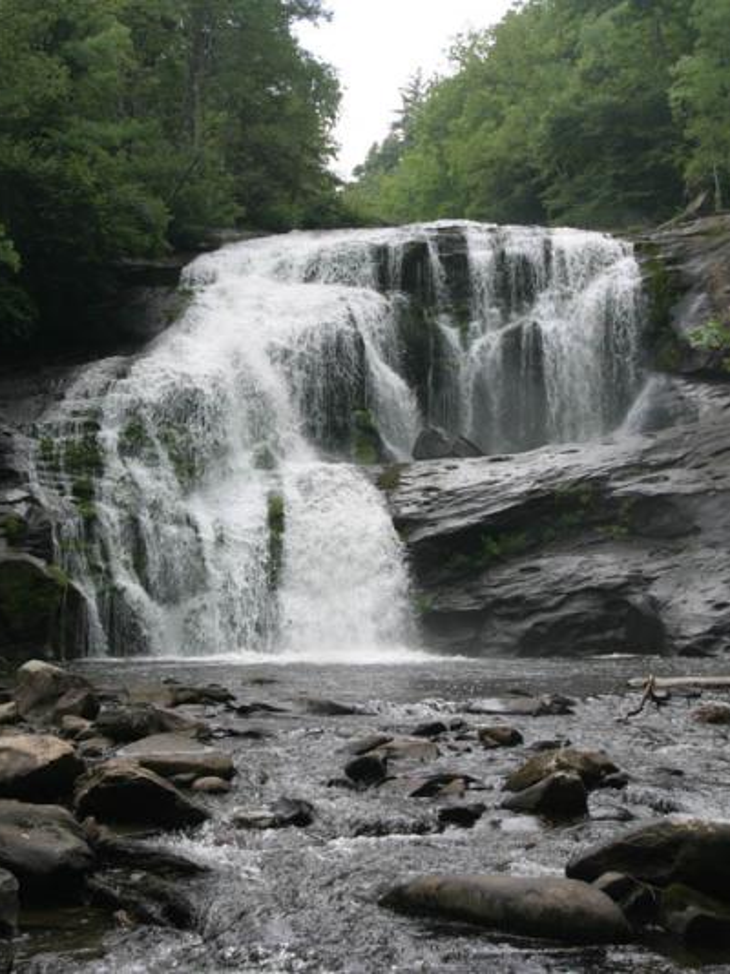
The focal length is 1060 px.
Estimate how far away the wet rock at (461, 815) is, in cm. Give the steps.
Edges: (436, 812), (485, 812)
Real size ≈ 34.0 cm
Size in pixels = 485 - 436 = 49 px
Distance = focal length · real size / size in pixels = 1060 · 34.0 / 49 = 735.5 cm
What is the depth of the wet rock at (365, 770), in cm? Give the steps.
Edges: (343, 769), (388, 769)
Real size ≈ 37.3 cm
Size in pixels = 388 - 343 = 45 px
Distance = focal length · real size / size in pixels = 1060 · 37.3 / 45 = 878.6 cm
